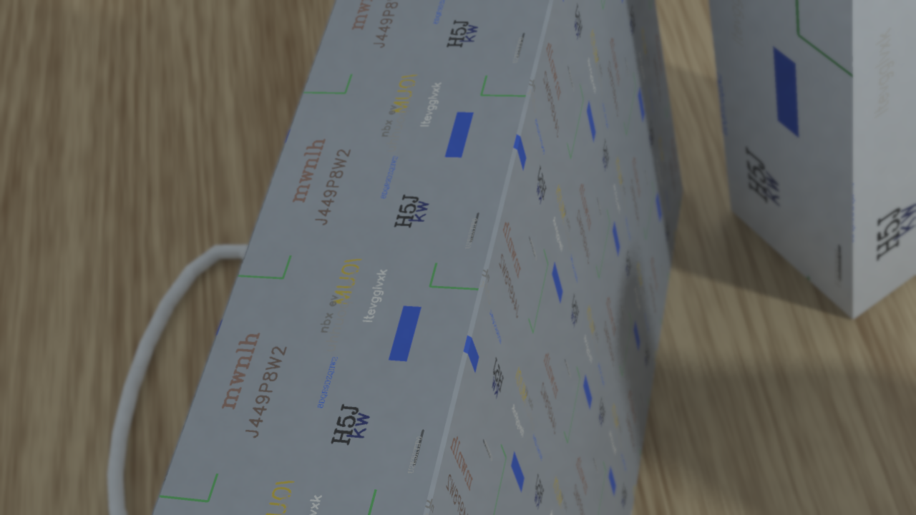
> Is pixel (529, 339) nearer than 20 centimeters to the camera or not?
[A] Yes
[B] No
[B] No
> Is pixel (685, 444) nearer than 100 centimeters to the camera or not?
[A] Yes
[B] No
[A] Yes
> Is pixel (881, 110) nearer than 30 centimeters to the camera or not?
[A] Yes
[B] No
[B] No
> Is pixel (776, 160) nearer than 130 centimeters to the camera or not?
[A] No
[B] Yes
[B] Yes
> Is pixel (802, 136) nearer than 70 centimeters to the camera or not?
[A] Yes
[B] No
[A] Yes
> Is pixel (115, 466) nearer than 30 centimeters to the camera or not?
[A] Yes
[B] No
[B] No
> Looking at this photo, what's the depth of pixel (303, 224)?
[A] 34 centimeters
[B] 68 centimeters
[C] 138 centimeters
[A] 34 centimeters
